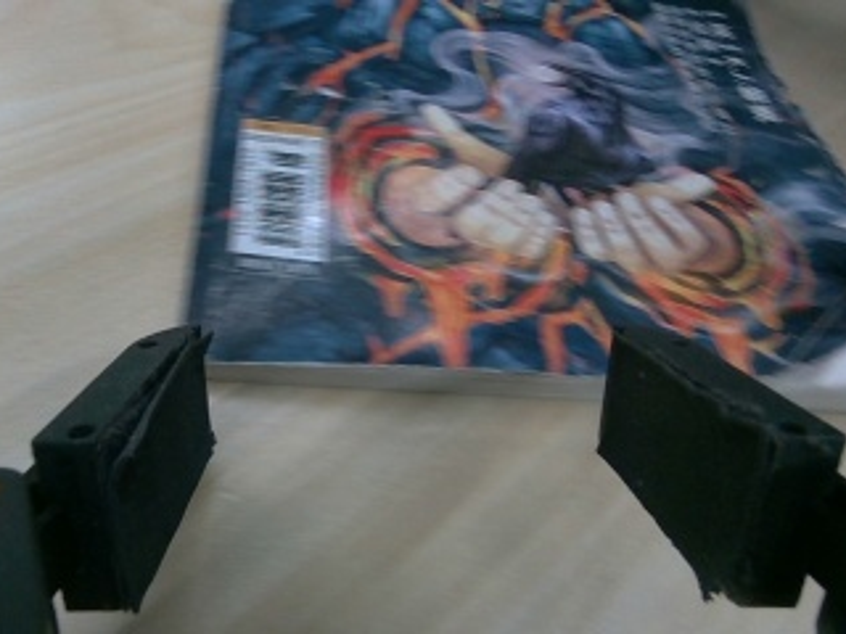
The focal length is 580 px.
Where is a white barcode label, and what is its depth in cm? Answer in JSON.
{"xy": [278, 191], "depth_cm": 13.0}
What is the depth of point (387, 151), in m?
0.144
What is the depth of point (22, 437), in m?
0.106
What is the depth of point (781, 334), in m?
0.141
